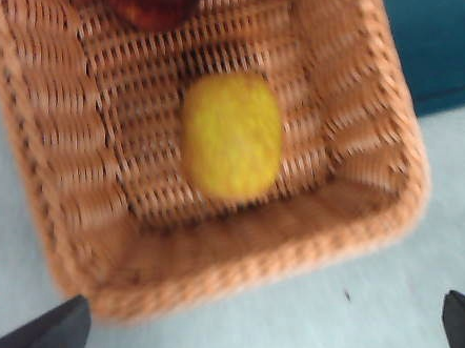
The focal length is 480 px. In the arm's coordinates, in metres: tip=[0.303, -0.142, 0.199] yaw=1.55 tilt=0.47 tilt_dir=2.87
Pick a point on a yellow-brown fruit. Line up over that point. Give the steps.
Yellow-brown fruit: at (231, 136)
Where the gripper would land: (242, 274)
Error right in the picture ≈ -0.005 m
Error up in the picture ≈ 0.070 m
Picture right, in the arm's axes = (cos(yaw), sin(yaw)) = (cos(1.55), sin(1.55)) = (0.021, 1.000)
Picture up, in the arm's axes = (-sin(yaw), cos(yaw)) = (-1.000, 0.021)
Move = error right × picture right + error up × picture up = -0.005 × (0.021, 1.000) + 0.070 × (-1.000, 0.021) = (-0.070, -0.004) m
Goal = tip + move = (0.303, -0.142) + (-0.070, -0.004) = (0.233, -0.146) m
Length of the move = √((-0.070)² + (-0.004)²) = 0.070 m
Lined up to begin with (within 0.02 m)? 0.070 ≥ 0.02, so no
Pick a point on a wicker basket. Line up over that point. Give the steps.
Wicker basket: at (61, 148)
Where the gripper would land: (242, 274)
Error right in the picture ≈ -0.091 m
Error up in the picture ≈ 0.063 m
Picture right, in the arm's axes = (cos(yaw), sin(yaw)) = (cos(1.55), sin(1.55)) = (0.021, 1.000)
Picture up, in the arm's axes = (-sin(yaw), cos(yaw)) = (-1.000, 0.021)
Move = error right × picture right + error up × picture up = -0.091 × (0.021, 1.000) + 0.063 × (-1.000, 0.021) = (-0.065, -0.090) m
Goal = tip + move = (0.303, -0.142) + (-0.065, -0.090) = (0.238, -0.232) m
Length of the move = √((-0.065)² + (-0.090)²) = 0.111 m
Lined up to begin with (within 0.02 m)? 0.111 ≥ 0.02, so no
